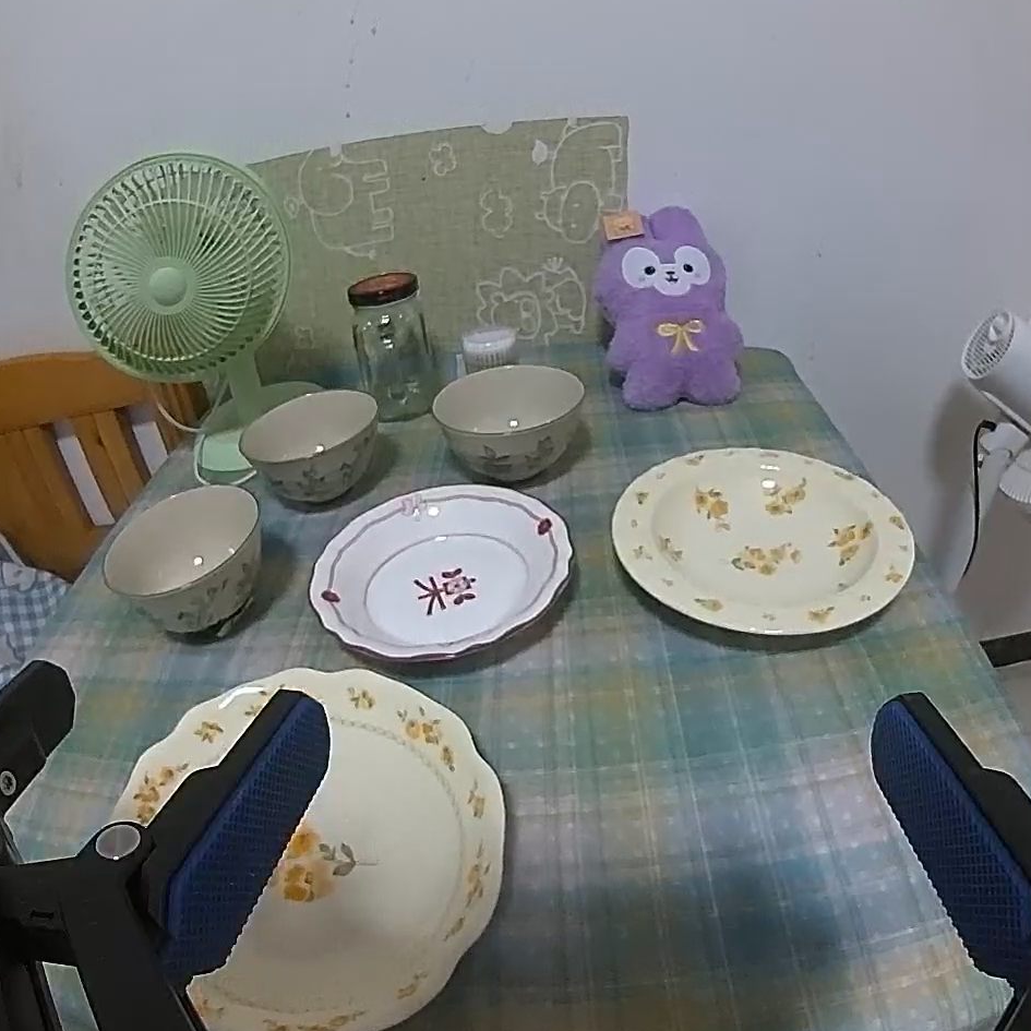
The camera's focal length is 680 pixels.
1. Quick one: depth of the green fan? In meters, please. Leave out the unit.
0.452
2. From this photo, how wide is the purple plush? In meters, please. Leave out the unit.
0.117
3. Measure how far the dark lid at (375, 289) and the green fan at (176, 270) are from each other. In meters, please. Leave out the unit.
0.200
